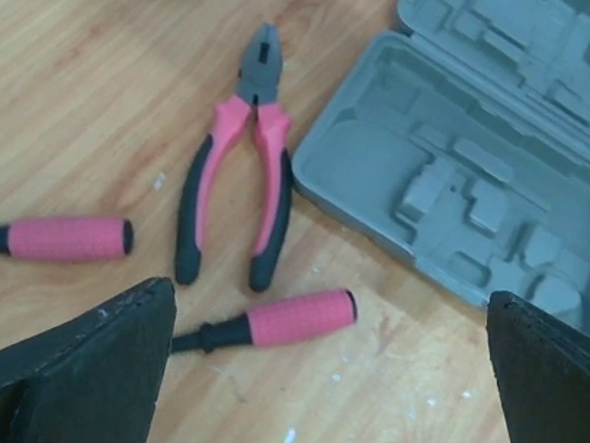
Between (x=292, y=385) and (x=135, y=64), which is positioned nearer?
(x=292, y=385)

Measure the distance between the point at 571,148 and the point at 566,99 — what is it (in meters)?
0.041

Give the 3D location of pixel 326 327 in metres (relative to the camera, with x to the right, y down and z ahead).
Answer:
(0.016, 0.054, 0.288)

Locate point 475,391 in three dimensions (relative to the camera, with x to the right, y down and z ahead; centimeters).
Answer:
(10.1, 9.5, 30.9)

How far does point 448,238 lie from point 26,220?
0.222 metres

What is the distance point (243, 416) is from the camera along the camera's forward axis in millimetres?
286

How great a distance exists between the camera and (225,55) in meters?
0.348

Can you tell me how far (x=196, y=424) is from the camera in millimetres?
281

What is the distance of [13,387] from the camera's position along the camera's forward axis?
0.267 feet

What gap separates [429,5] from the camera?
37.5cm

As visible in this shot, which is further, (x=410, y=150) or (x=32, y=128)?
(x=410, y=150)

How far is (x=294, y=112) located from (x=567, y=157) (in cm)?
17.6

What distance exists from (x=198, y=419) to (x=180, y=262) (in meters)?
0.078

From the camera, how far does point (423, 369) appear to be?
308mm

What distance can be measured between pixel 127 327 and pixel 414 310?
225 mm

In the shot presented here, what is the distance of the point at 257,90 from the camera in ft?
1.064

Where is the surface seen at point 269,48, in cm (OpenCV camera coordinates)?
(-1.5, -10.1, 33.5)

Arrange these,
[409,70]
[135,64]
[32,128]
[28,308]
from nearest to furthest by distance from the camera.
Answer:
[28,308]
[32,128]
[135,64]
[409,70]

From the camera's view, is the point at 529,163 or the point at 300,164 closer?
the point at 300,164

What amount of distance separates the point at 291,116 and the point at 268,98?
0.078ft

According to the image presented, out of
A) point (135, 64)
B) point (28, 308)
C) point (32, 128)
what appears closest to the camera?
point (28, 308)

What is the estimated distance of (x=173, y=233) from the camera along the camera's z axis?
30.9cm

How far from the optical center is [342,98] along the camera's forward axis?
328 mm
